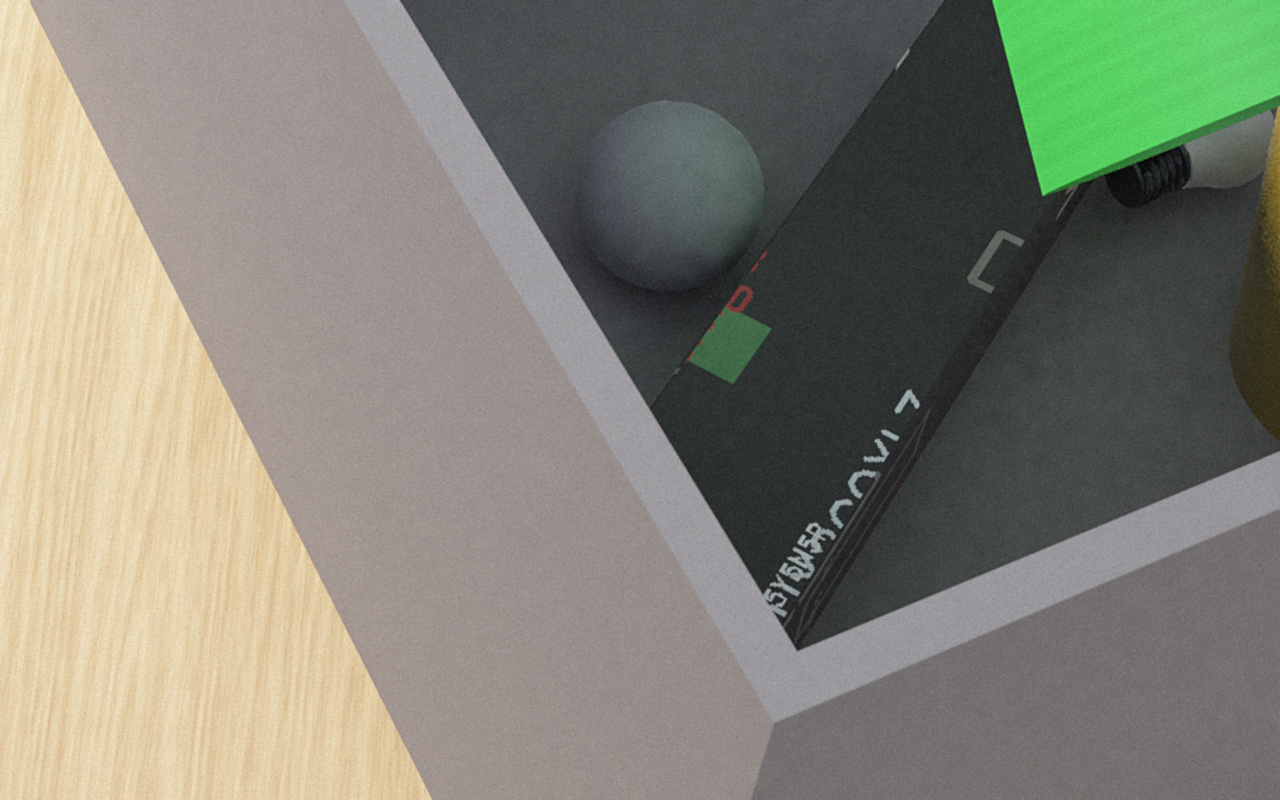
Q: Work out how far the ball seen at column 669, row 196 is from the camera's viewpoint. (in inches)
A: 19.8
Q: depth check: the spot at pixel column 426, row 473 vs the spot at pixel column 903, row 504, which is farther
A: spot at pixel column 903, row 504
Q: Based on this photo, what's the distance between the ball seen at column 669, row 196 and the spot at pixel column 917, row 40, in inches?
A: 2.9
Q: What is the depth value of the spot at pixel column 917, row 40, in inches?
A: 21.1
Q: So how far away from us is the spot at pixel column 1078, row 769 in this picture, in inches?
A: 14.0
